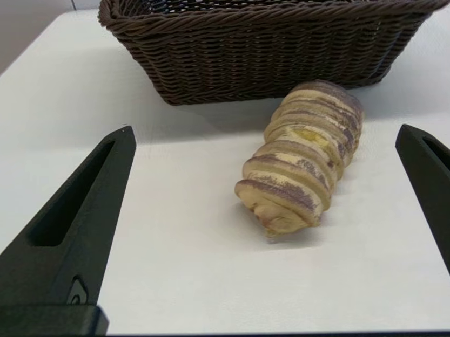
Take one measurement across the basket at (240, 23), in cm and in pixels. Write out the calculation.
True span ≈ 25.4 cm
Edges: (107, 28), (417, 28)
Apparent span = 417 - 107 = 310 px
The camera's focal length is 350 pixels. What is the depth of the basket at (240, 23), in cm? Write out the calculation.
Distance from the camera = focal length × true span / apparent span = 350 × 25.4 / 310 = 28.7 cm
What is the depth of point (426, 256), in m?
0.216
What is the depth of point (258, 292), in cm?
20.5
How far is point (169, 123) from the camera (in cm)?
33.5
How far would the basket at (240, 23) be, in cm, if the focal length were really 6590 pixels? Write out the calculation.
Distance from the camera = focal length × true span / apparent span = 6590 × 25.4 / 310 = 540.0 cm
